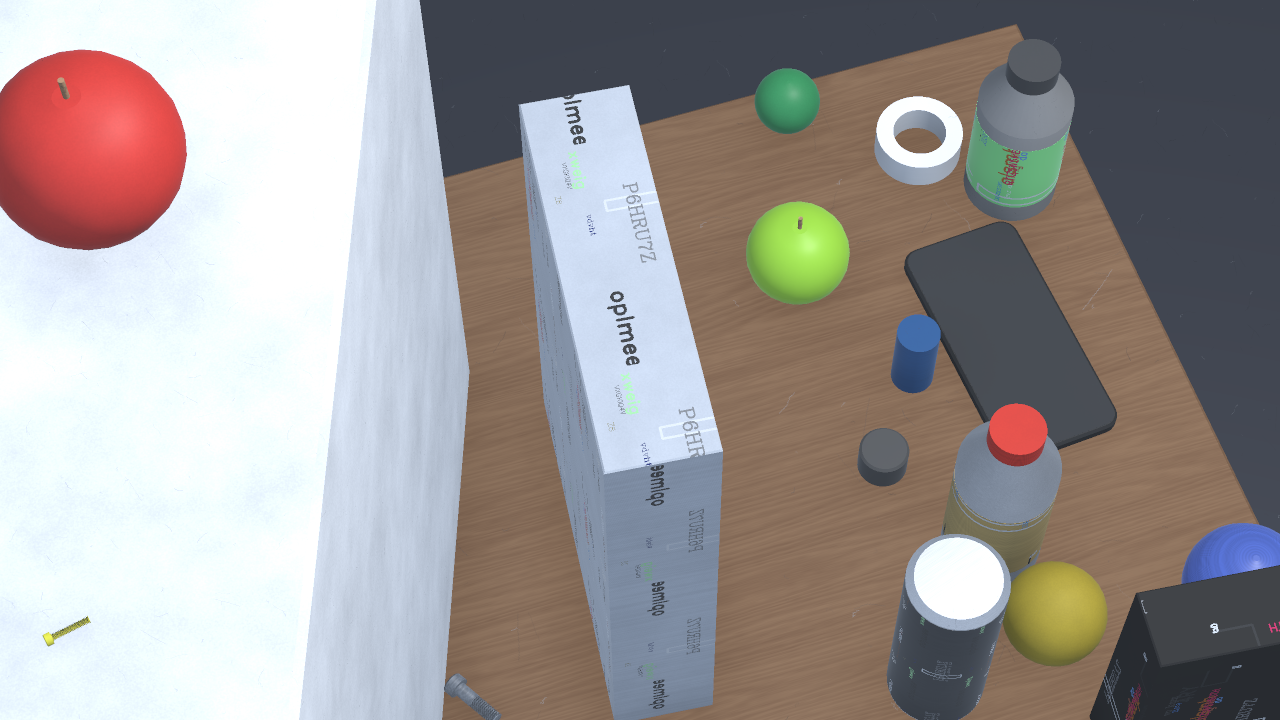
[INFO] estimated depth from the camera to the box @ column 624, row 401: 117 cm.
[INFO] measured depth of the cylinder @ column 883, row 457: 146 cm.
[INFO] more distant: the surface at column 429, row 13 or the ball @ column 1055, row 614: The surface at column 429, row 13.
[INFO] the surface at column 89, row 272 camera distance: 99 cm.
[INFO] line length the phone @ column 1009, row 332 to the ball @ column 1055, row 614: 20 cm.
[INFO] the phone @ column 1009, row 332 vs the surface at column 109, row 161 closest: The surface at column 109, row 161.
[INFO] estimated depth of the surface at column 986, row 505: 137 cm.
